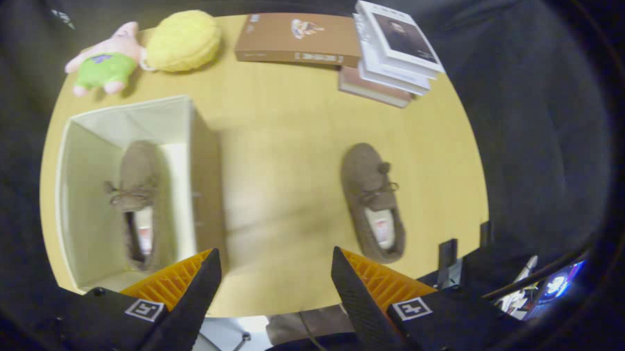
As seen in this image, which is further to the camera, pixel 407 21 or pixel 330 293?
pixel 407 21

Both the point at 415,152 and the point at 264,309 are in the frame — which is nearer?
the point at 264,309

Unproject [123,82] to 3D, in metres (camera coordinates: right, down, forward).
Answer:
(-0.386, -0.222, 0.313)

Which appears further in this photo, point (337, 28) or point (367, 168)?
point (337, 28)

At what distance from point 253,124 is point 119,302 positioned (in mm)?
385

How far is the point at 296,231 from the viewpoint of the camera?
0.367 metres

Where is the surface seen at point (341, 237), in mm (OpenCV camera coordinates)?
(52, 124, 382)

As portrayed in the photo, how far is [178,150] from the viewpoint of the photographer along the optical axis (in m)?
0.347

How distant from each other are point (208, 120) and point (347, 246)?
0.361 metres

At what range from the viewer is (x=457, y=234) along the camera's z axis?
455mm

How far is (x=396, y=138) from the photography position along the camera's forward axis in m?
0.465

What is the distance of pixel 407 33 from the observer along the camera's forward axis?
0.421m

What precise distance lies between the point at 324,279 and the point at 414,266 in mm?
201

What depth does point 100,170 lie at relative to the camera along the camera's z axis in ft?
0.829

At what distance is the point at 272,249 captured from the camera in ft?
1.149

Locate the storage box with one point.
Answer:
(86, 186)

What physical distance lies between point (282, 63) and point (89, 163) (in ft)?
1.464

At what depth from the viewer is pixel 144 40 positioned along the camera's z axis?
395 mm
